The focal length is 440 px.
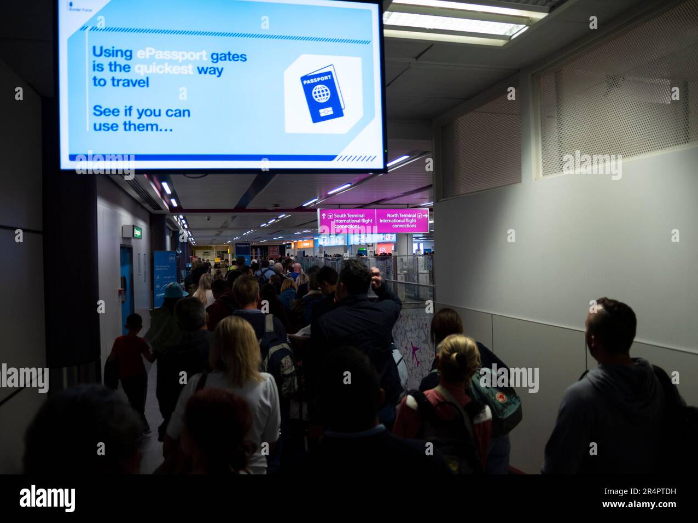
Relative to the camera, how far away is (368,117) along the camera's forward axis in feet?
8.44

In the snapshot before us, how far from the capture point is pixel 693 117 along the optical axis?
2585 mm

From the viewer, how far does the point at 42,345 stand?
390 cm

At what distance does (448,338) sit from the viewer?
213cm

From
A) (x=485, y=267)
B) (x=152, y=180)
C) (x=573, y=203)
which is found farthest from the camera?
(x=152, y=180)

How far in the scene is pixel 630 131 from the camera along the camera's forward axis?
3.00 m

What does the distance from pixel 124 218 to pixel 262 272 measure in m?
3.02

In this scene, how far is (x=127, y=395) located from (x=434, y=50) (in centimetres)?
461

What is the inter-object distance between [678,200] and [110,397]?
10.1 ft

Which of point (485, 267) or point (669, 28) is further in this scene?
point (485, 267)

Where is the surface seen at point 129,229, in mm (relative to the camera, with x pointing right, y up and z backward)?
(-4297, 623, -8614)

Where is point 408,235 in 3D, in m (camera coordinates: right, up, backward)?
(2.58, 1.14, -18.99)

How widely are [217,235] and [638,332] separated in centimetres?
3122

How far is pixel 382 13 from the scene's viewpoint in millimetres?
2528

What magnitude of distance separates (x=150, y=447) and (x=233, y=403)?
3932 mm

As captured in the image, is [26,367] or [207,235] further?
[207,235]

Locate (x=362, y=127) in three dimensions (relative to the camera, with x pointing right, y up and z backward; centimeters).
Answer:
(8, 78, -256)

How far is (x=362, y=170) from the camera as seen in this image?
8.39 ft

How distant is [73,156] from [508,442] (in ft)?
8.76

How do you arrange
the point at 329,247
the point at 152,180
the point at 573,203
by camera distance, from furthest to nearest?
the point at 329,247 → the point at 152,180 → the point at 573,203

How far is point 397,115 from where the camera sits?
5224 mm

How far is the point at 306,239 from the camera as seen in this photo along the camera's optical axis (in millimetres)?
36647

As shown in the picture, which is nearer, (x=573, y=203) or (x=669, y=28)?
(x=669, y=28)
